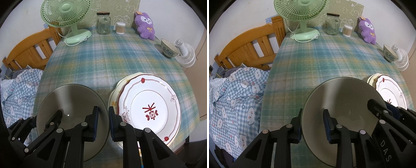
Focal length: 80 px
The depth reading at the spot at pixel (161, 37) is 471mm.
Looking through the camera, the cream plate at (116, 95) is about 163mm away.
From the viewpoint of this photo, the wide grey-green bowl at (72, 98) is 137mm away.
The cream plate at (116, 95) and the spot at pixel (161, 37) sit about 768mm from each other.
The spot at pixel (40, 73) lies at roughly 555mm from the camera.
